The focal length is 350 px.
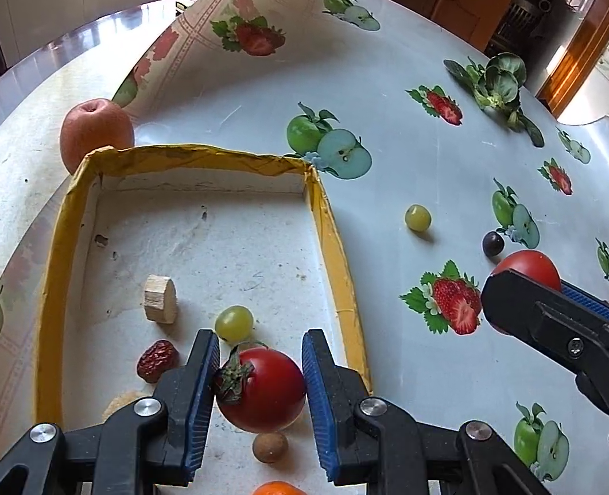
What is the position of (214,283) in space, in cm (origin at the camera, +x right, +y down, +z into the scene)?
(-6.5, 2.6, 24.9)

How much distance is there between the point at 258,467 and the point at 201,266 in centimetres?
14.8

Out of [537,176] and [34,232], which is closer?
[34,232]

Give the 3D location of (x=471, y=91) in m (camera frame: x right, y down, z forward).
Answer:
(0.269, -0.241, 0.474)

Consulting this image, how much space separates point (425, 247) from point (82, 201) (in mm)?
297

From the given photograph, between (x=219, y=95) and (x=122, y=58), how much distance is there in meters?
0.232

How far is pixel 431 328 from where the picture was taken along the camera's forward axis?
0.282 m

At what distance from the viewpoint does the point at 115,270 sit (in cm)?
23.0

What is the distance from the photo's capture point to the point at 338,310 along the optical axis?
246mm

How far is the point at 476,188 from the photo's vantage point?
0.383 m

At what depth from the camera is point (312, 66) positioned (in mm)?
383

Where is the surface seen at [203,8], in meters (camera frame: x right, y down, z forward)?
(-0.104, -0.270, 0.320)

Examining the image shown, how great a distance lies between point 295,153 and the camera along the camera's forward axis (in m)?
0.339

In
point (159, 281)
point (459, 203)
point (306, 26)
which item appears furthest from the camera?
point (306, 26)

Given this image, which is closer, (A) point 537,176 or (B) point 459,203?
(B) point 459,203

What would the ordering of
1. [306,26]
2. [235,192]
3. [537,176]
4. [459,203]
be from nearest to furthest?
1. [235,192]
2. [459,203]
3. [306,26]
4. [537,176]

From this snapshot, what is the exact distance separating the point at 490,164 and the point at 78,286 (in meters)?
0.466

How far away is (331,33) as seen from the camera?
41.1cm

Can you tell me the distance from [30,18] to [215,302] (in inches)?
47.37

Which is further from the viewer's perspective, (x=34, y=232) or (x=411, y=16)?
(x=411, y=16)

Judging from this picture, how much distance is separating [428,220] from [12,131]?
1.605 ft

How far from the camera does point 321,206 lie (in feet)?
0.901

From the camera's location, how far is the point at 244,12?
368 mm
